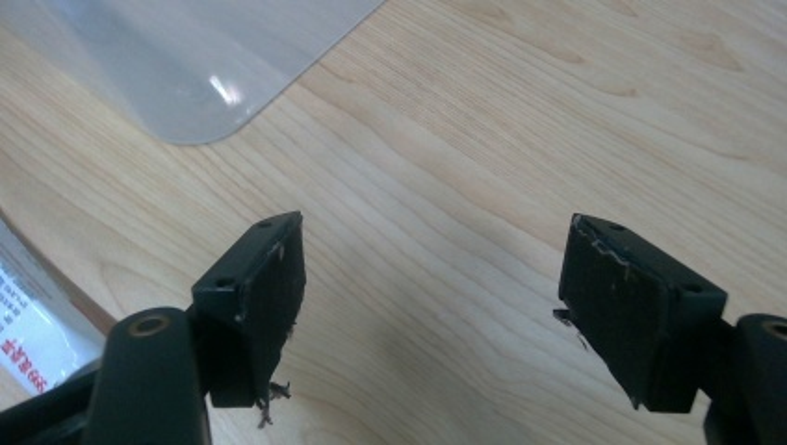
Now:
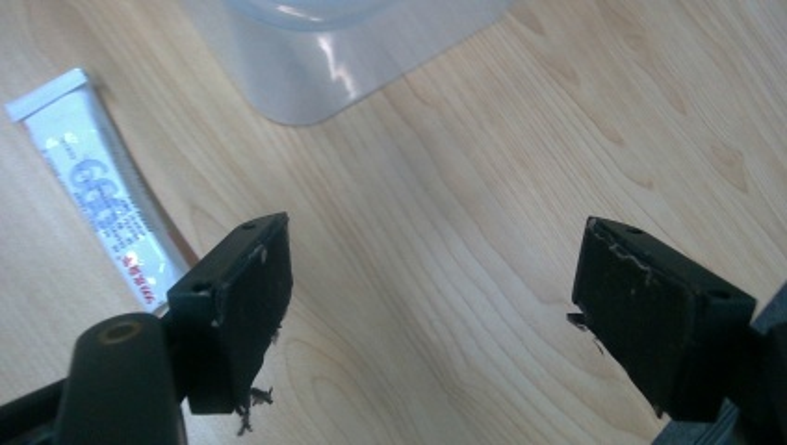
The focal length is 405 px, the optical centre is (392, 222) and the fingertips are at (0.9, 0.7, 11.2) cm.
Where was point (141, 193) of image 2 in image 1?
[31, 264]
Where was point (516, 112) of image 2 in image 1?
[454, 62]
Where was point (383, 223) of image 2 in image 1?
[341, 217]
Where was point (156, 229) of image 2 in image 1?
[46, 297]
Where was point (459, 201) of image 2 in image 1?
[423, 168]
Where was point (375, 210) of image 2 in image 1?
[328, 205]
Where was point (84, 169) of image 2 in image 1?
out of view
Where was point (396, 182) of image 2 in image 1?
[343, 169]
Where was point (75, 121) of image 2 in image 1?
out of view
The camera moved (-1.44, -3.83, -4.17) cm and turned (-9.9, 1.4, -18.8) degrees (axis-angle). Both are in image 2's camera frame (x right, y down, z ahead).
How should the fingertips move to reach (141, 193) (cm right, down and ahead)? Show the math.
In image 1: (31, 264)
Lens distortion: small
Without the rotation = (31, 264) rotated by (9.9, -1.4, 18.8) degrees = (22, 69)
Disparity in y = 69 − 193 = -124 px
Pixels from centre = 69 − 222 = -153 px
Depth = (focal length × move down − pixels from centre × move ahead) / disparity = (405 × (-3.83) − (-153) × (-4.17)) / (-124) = (-1551.15 − 638.01) / (-124) = -2189.16 / (-124) = 17.7 cm
Right of the camera = (x − centre x) × depth / focal length = (141 − 392) × 17.7 / 405 = -11.0 cm
Down from the camera = (y − centre y) × depth / focal length = (193 − 222) × 17.7 / 405 = -1.3 cm
From the fingertips = (right, down, depth) − fingertips = (-11.0, -1.3, 17.7) − (0.9, 0.7, 11.2) = (-11.9, -2.0, 6.5) cm
Between the fingers? no
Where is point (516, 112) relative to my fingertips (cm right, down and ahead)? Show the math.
In image 1: (454, 62)
Lens distortion: small
Without the rotation = (454, 62) rotated by (9.9, -1.4, 18.8) degrees = (513, 7)
Disparity in y = 7 − 112 = -105 px
Pixels from centre = 7 − 222 = -215 px
Depth = (focal length × move down − pixels from centre × move ahead) / disparity = (405 × (-3.83) − (-215) × (-4.17)) / (-105) = (-1551.15 − 896.55) / (-105) = -2447.7 / (-105) = 23.3 cm
Right of the camera = (x − centre x) × depth / focal length = (516 − 392) × 23.3 / 405 = 7.1 cm
Down from the camera = (y − centre y) × depth / focal length = (112 − 222) × 23.3 / 405 = -6.3 cm
From the fingertips = (right, down, depth) − fingertips = (7.1, -6.3, 23.3) − (0.9, 0.7, 11.2) = (6.2, -7.0, 12.1) cm
Between the fingers? no
